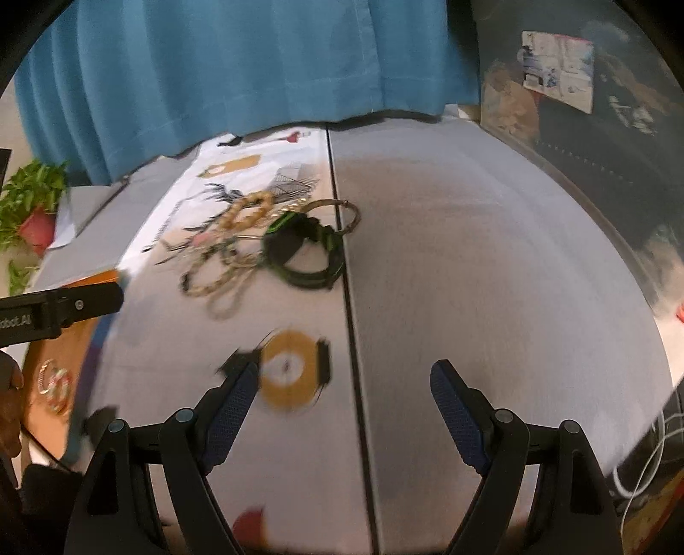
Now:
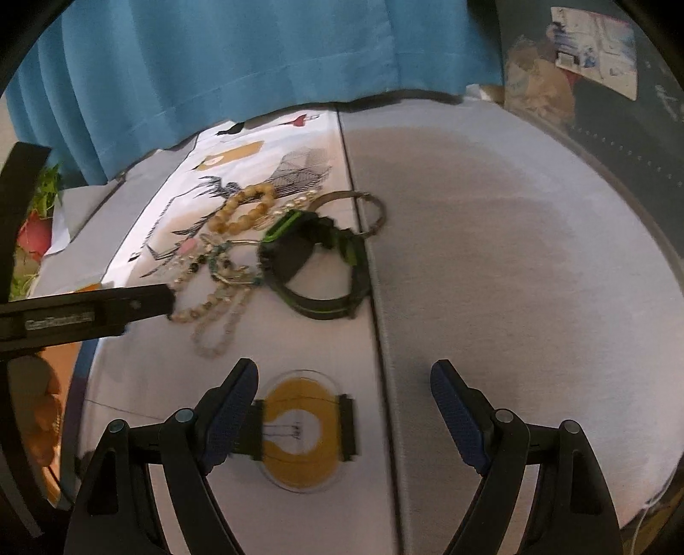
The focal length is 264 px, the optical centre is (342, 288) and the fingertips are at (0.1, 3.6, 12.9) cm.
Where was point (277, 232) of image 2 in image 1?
[276, 226]
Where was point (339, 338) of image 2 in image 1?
[320, 303]
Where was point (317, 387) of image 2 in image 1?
[302, 336]
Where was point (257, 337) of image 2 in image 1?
[259, 303]
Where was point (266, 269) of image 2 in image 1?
[266, 254]
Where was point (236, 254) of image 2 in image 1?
[241, 245]
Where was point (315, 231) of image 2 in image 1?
[304, 229]
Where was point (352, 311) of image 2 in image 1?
[330, 284]
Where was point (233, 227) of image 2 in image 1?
[239, 225]
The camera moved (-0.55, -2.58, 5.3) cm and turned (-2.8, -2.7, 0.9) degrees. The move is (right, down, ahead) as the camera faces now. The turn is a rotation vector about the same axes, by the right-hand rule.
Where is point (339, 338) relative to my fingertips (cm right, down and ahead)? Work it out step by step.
In image 1: (320, 303)
Lens distortion: small
With the camera's turn undone = (320, 303) rotated by (2.8, 2.7, -0.9) degrees = (333, 290)
Disparity in y = 290 − 338 = -48 px
Pixels from centre = 290 − 288 = 2 px
Depth = (focal length × move down − pixels from centre × move ahead) / disparity = (264 × (-2.58) − 2 × 5.3) / (-48) = (-681.12 − 10.6) / (-48) = -691.72 / (-48) = 14.4 cm
Right of the camera = (x − centre x) × depth / focal length = (339 − 342) × 14.4 / 264 = -0.2 cm
Down from the camera = (y − centre y) × depth / focal length = (338 − 288) × 14.4 / 264 = 2.7 cm
From the fingertips = (right, down, depth) − fingertips = (-0.2, 2.7, 14.4) − (0.1, 3.6, 12.9) = (-0.3, -0.9, 1.5) cm
Between the fingers? no
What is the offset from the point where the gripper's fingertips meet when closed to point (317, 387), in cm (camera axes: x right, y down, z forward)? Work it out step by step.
In image 1: (302, 336)
Lens distortion: small
With the camera's turn undone = (302, 336) rotated by (2.8, 2.7, -0.9) degrees = (316, 323)
Disparity in y = 323 − 387 = -64 px
Pixels from centre = 323 − 288 = 35 px
Depth = (focal length × move down − pixels from centre × move ahead) / disparity = (264 × (-2.58) − 35 × 5.3) / (-64) = (-681.12 − 185.5) / (-64) = -866.62 / (-64) = 13.5 cm
Right of the camera ≈ -1.4 cm
Down from the camera ≈ 5.3 cm
From the fingertips = (right, down, depth) − fingertips = (-1.4, 5.3, 13.5) − (0.1, 3.6, 12.9) = (-1.5, 1.7, 0.6) cm
Between the fingers? maybe
